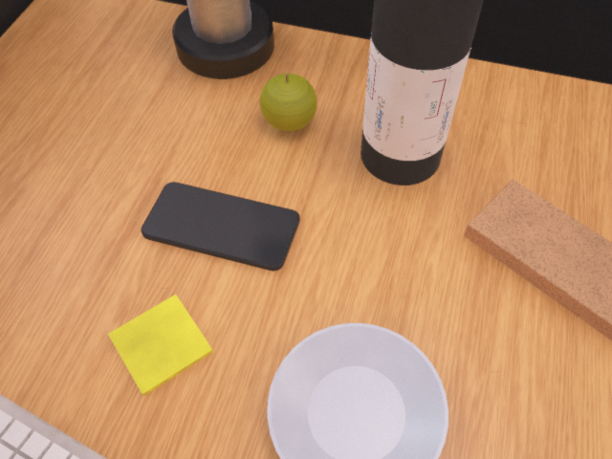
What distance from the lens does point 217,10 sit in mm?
654

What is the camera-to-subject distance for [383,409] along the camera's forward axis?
47.8 centimetres

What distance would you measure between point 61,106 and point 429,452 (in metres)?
0.544

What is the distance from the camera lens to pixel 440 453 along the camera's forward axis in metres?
0.440

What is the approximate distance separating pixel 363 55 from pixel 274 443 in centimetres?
48.1

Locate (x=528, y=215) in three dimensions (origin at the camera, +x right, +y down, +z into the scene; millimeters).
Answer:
(217, -14, 563)

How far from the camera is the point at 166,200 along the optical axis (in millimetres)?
596

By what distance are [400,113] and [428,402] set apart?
25.3 cm

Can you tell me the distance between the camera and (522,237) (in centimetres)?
54.9

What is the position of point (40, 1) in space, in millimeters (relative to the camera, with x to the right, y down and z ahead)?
(-353, -304, 795)

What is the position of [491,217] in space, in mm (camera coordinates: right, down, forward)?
(181, -12, 562)

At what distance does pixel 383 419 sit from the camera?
0.474 metres

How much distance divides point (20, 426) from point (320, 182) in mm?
347

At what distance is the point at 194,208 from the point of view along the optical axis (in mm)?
590

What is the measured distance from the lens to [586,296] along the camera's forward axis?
1.681 ft

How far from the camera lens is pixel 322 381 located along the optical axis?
493 mm

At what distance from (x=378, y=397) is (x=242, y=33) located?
0.445 metres
